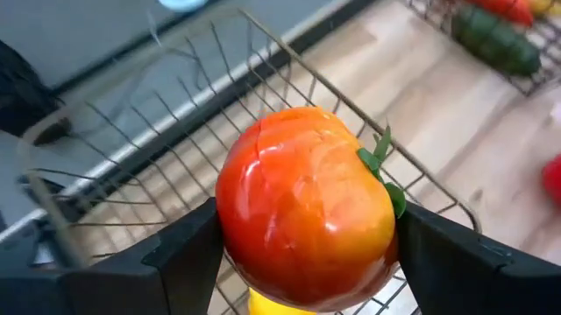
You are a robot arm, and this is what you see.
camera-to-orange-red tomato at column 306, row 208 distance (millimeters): 79
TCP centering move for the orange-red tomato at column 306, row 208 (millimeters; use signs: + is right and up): -3, 15
